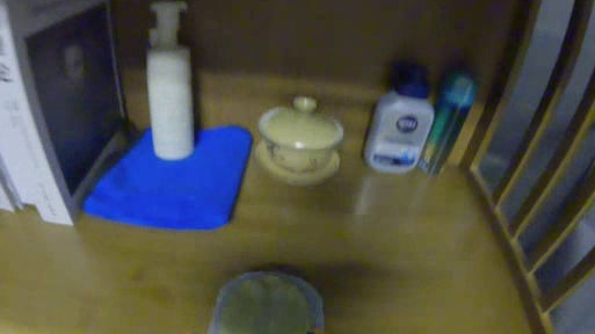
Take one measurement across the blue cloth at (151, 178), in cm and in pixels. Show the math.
Physical size ≈ 13.7 cm
Edges: (101, 178), (241, 178)
Size in the image = 241 − 101 = 140 px
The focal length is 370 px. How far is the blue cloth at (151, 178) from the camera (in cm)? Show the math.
Distance from the camera = focal length × physical size / size in the image = 370 × 13.7 / 140 = 36.2 cm
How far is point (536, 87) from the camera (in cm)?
26.8
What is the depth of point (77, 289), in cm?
26.2
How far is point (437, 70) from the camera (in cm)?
34.3
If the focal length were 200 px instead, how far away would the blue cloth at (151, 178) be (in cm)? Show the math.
Distance from the camera = focal length × physical size / size in the image = 200 × 13.7 / 140 = 19.6 cm
